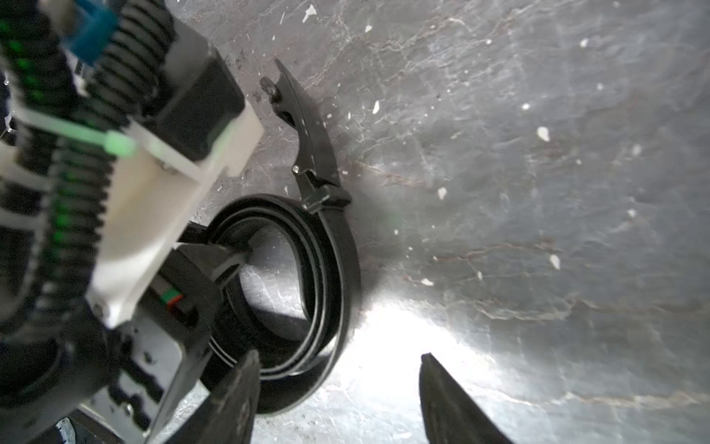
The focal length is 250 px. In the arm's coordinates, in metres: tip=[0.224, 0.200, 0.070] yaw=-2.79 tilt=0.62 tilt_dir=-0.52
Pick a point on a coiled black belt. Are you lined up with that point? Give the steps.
Coiled black belt: pixel (297, 364)
Where the gripper would land if lowered straight down: (388, 311)
Error right in the image ≈ -0.044 m
Error up in the image ≈ -0.024 m
Image right, in the arm's axes = (cos(yaw), sin(yaw)) = (cos(-2.79), sin(-2.79)) = (-0.939, -0.344)
Image up, in the arm's axes = (-sin(yaw), cos(yaw)) = (0.344, -0.939)
Move = error right × image right + error up × image up = -0.044 × (-0.939, -0.344) + (-0.024) × (0.344, -0.939) = (0.033, 0.038) m
Target = tip + move = (0.224, 0.200) + (0.033, 0.038) = (0.257, 0.238) m
Distance to move = √(0.033² + 0.038²) = 0.050 m
Lined up (within 0.02 m)? 0.050 ≥ 0.02, so no
